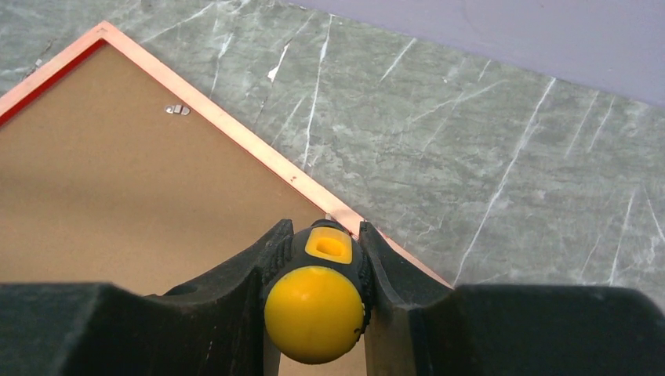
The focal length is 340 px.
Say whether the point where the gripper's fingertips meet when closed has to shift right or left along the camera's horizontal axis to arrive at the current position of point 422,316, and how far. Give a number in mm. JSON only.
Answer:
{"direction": "right", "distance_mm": 17}

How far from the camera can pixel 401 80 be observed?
34.1cm

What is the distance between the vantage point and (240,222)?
0.918 ft

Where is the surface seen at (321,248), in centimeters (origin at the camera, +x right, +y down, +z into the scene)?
(-0.5, 2.0, 10.9)

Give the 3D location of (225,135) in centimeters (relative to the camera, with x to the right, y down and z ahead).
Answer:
(-10.1, -4.6, 30.3)

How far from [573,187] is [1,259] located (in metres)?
0.487

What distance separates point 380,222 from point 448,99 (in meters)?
0.143

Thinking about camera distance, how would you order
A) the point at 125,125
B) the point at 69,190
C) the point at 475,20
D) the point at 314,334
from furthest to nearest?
the point at 475,20
the point at 125,125
the point at 69,190
the point at 314,334

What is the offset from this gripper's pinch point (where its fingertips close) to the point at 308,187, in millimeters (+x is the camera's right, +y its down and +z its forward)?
(-19, -18, 135)

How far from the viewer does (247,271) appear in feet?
0.291

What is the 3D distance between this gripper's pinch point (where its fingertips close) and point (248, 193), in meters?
0.156

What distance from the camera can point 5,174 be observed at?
283mm

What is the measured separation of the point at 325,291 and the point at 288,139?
0.242 metres

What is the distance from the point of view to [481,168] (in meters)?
0.316

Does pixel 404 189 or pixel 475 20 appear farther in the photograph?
pixel 475 20

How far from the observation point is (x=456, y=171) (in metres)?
0.313

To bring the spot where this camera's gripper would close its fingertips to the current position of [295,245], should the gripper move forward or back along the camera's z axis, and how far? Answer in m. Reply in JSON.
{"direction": "back", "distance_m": 0.039}

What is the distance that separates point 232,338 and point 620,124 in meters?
0.416

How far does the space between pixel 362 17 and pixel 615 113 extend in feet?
0.907

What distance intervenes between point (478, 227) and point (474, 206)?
1.9cm

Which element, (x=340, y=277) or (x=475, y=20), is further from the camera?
(x=475, y=20)

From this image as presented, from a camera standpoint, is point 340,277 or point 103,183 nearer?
point 340,277

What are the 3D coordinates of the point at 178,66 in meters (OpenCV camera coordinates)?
(-0.158, -0.118, 0.334)

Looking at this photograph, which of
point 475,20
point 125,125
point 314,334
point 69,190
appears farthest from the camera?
point 475,20

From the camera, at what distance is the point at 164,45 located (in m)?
0.341

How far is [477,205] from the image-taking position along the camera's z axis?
1.000 ft

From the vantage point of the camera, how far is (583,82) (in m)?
0.349
